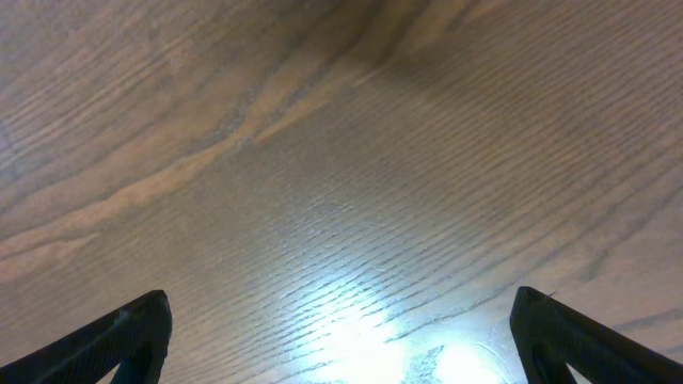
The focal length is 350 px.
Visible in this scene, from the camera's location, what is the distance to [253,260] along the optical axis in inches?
9.58

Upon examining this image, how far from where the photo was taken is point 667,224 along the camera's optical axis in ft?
0.683

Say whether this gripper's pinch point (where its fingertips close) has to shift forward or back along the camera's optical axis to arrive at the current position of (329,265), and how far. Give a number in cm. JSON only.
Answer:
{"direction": "forward", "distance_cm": 14.2}

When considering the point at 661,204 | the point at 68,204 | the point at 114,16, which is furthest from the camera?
the point at 68,204

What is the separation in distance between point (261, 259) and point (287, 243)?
2.2 cm

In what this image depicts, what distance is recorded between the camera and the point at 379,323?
9.33 inches

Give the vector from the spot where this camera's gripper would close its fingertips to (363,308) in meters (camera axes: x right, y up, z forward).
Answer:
(0.017, -0.046, 0.143)

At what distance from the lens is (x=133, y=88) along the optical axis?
241 millimetres

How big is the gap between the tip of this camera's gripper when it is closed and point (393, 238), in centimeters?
14.0

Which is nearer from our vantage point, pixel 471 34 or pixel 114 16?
pixel 471 34

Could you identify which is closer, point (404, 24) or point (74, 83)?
point (404, 24)

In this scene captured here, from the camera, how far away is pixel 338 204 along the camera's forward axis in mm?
232

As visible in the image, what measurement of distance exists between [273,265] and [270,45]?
0.148 meters

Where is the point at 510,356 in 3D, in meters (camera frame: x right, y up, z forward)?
(0.115, -0.111, 0.228)

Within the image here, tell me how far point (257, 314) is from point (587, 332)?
0.217 metres

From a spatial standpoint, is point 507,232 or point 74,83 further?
point 74,83

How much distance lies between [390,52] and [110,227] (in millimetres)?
235

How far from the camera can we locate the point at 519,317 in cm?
9.0

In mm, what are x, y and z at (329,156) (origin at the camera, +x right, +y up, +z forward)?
(-6, 23, 229)

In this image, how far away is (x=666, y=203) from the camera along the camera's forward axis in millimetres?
207

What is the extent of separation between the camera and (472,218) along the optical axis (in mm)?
222

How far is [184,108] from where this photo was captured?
9.37 inches

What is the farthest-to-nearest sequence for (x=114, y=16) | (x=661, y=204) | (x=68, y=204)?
(x=68, y=204)
(x=114, y=16)
(x=661, y=204)

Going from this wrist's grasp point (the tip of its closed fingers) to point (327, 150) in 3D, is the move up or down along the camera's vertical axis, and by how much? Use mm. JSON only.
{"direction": "up", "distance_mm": 61}

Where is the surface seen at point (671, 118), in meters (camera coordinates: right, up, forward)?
(0.196, 0.042, 0.202)

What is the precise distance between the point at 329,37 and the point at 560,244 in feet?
0.647
